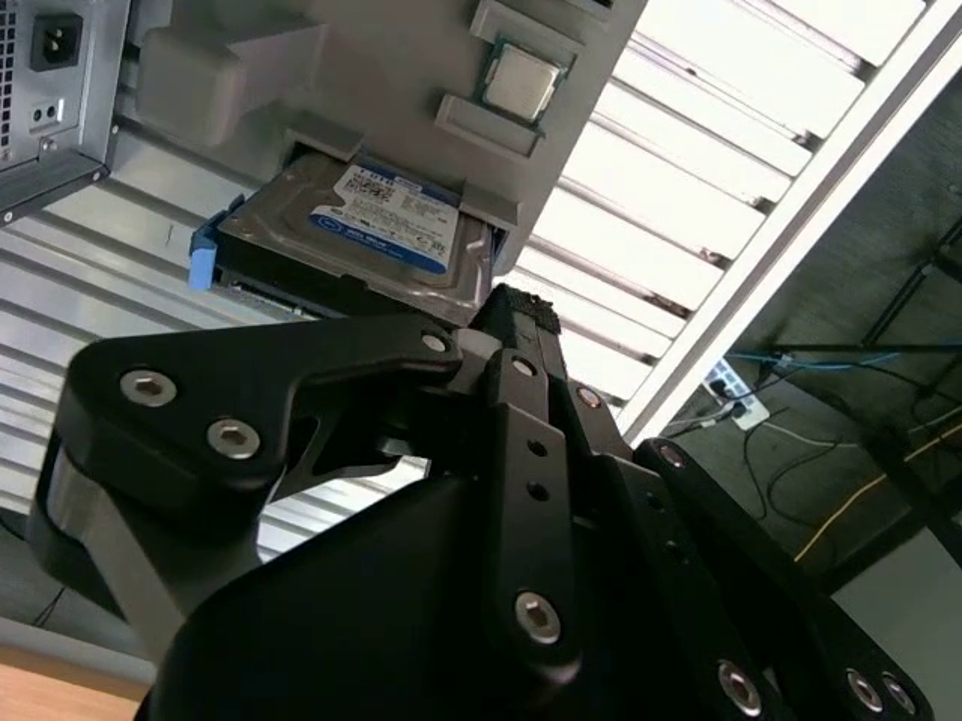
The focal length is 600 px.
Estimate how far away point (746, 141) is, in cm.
33.0
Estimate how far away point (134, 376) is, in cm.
7.4
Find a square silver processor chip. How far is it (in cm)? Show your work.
Position in the image: (522, 81)
Opposite edges: (488, 70), (551, 96)
Apparent size = √((551 - 488)² + (96 - 70)²) = 68 px
Real size ≈ 3.4 cm
Depth = focal length · real size / apparent size = 600 · 3.4 / 68 = 30.0 cm
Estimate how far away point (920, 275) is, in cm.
120.6
